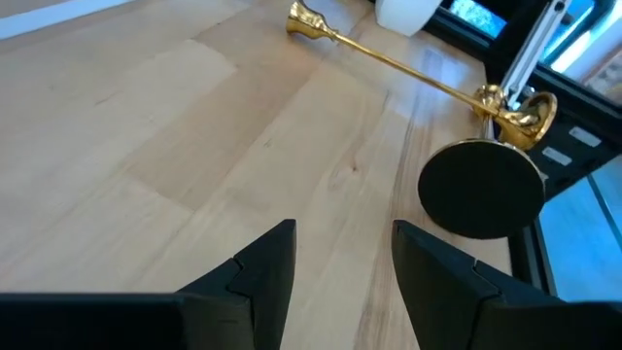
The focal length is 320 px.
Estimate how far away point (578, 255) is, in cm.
172.7
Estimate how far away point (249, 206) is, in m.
0.17
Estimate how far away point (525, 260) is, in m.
0.21
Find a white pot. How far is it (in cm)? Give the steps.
Location: (402, 15)
Opposite edges: (377, 17), (430, 17)
Size in the image = 430 - 377 = 53 px
Physical size ~ 6.5 cm
Distance from the camera = focal length * physical size / size in the image = 320 * 6.5 / 53 = 39.2 cm
